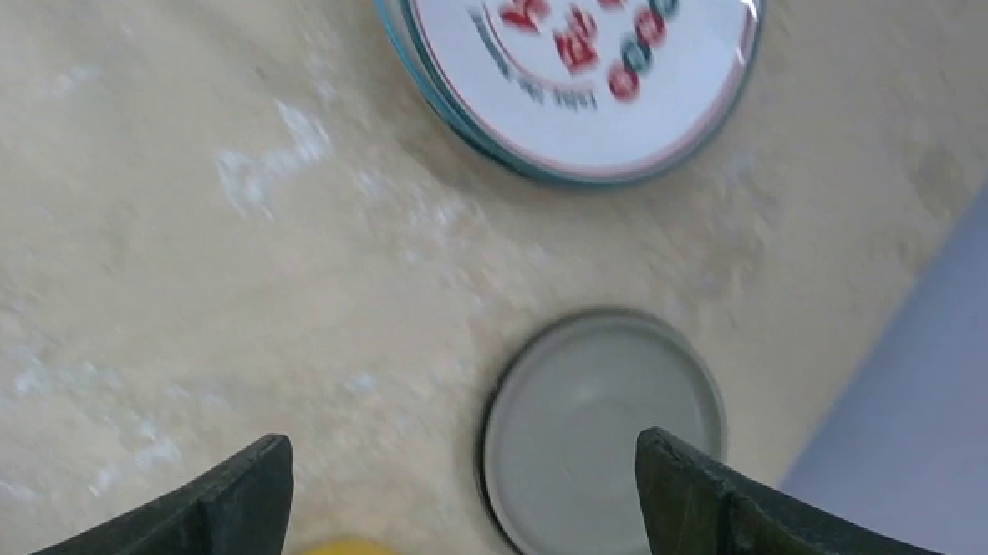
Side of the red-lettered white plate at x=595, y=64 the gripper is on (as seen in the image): left
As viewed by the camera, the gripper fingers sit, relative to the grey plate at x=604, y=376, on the left.
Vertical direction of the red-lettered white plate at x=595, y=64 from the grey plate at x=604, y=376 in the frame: up
